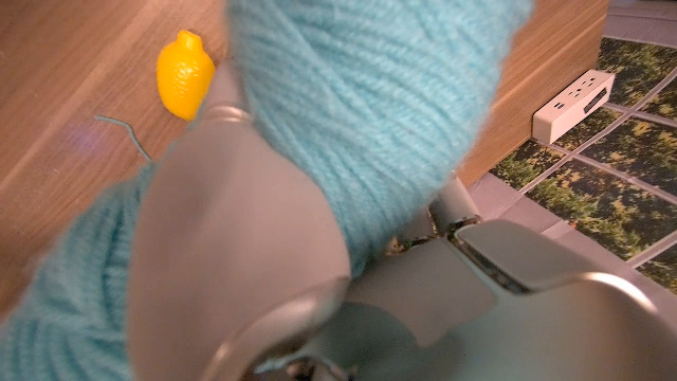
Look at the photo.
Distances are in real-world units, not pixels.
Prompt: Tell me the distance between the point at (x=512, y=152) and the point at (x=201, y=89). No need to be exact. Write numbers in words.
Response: Twenty-seven inches

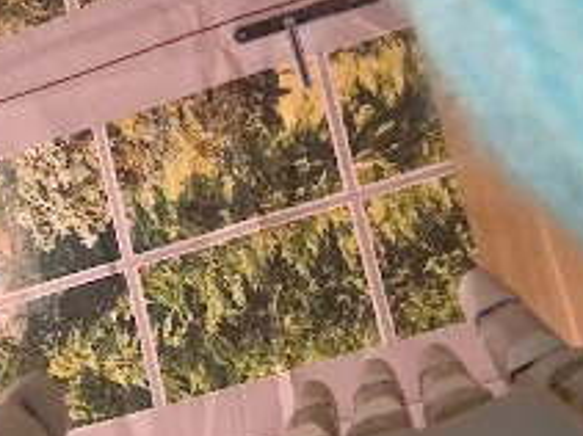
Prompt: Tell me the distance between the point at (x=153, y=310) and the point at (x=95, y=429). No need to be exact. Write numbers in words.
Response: Four inches

